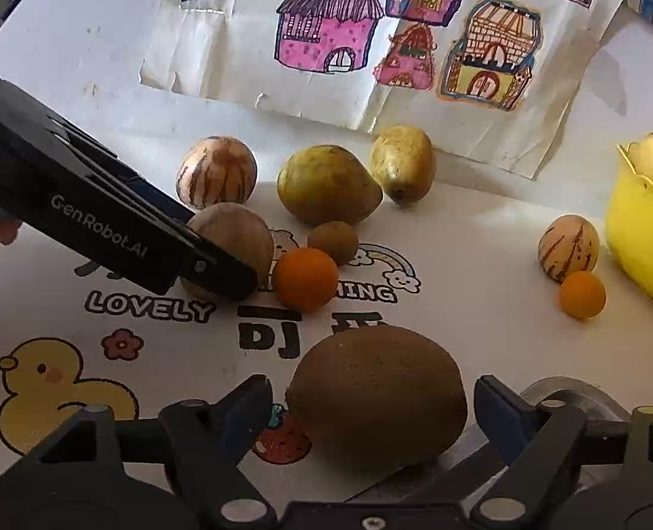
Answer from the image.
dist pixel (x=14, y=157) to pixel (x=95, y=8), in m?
0.270

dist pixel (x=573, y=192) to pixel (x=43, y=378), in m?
0.476

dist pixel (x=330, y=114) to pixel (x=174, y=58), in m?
0.133

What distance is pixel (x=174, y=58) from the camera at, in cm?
29.3

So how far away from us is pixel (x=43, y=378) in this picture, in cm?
15.3

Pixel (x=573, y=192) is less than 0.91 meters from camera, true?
yes

